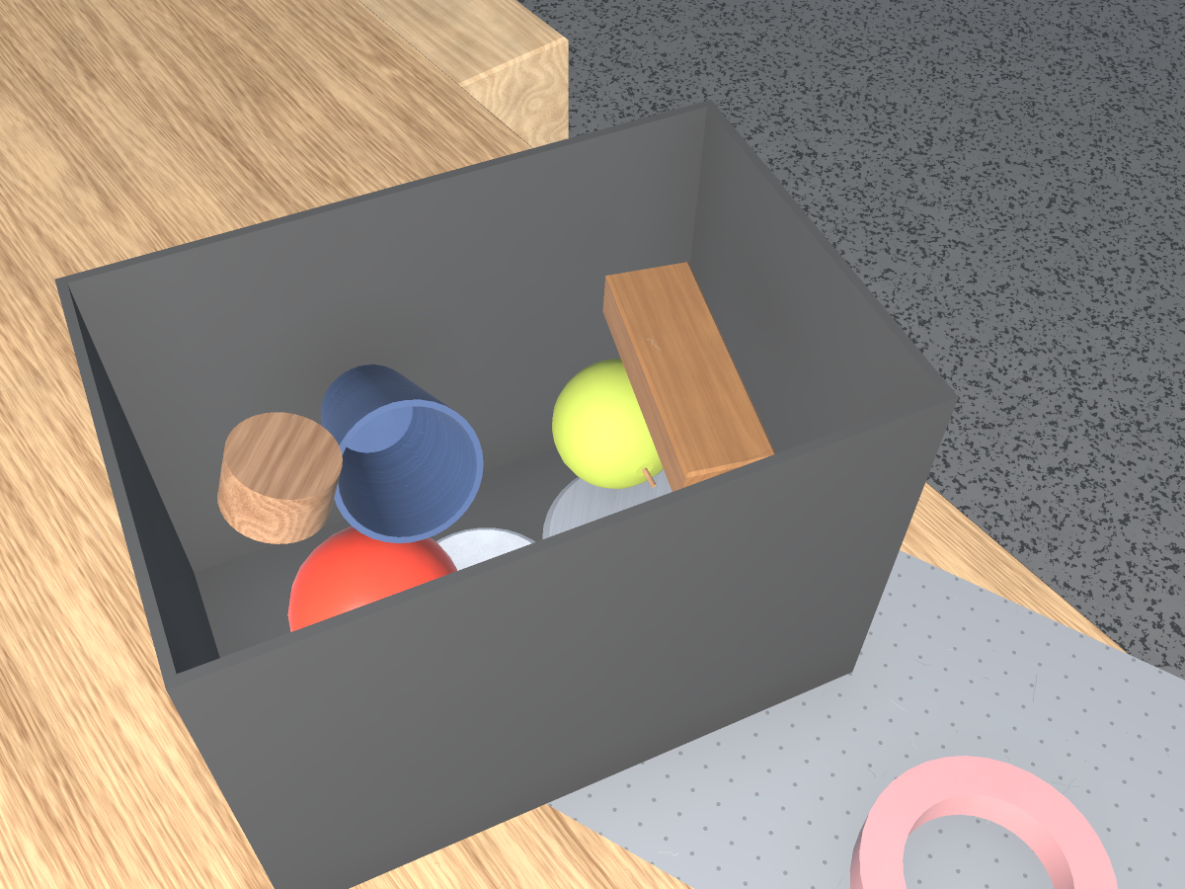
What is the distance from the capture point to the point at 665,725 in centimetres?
58.7

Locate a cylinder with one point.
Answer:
(278, 477)

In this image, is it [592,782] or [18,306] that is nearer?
[592,782]

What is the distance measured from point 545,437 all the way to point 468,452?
158mm

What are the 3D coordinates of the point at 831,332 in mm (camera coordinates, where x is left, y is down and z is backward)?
(-104, -49, -537)

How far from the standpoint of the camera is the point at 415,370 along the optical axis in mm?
626

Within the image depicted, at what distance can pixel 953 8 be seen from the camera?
88.42 inches

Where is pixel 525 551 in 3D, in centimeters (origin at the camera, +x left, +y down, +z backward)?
(2.3, 3.7, -42.3)

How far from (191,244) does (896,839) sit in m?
0.41

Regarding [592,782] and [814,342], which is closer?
[814,342]

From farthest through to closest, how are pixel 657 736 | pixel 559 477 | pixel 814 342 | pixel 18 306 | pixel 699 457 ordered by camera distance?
1. pixel 18 306
2. pixel 559 477
3. pixel 657 736
4. pixel 814 342
5. pixel 699 457

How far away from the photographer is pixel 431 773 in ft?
1.69

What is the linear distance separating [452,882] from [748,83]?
5.765 ft

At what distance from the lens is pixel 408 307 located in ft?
1.94

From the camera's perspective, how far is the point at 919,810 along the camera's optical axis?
22.53 inches

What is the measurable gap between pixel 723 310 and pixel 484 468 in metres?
0.17

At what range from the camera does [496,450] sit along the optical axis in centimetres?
70.5

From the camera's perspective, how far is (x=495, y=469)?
2.349ft
